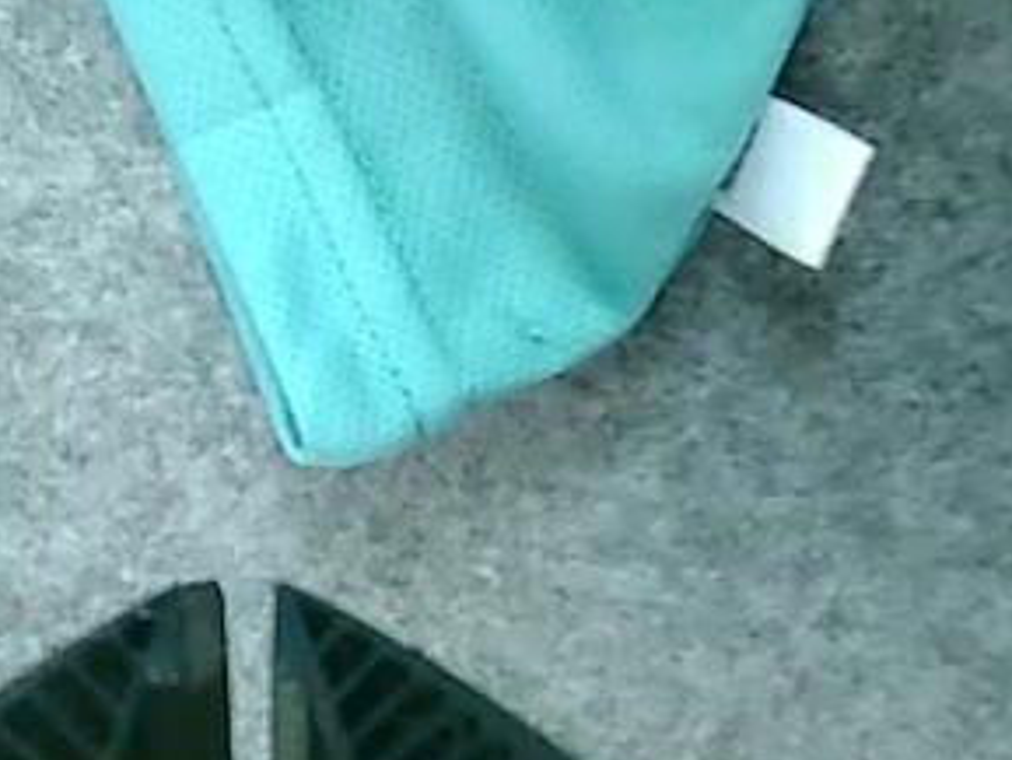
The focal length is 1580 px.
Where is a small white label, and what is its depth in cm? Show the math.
Position in the image: (796, 183)
Edge pixels: (763, 243), (831, 120)
Span in the image = sqrt((831 - 763)^2 + (243 - 120)^2) = 141 px
Real span ≈ 1.4 cm
Distance = focal length * real span / span in the image = 1580 * 1.4 / 141 = 15.7 cm
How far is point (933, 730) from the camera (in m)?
0.182
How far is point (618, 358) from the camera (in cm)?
18.0
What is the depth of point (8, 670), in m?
0.200
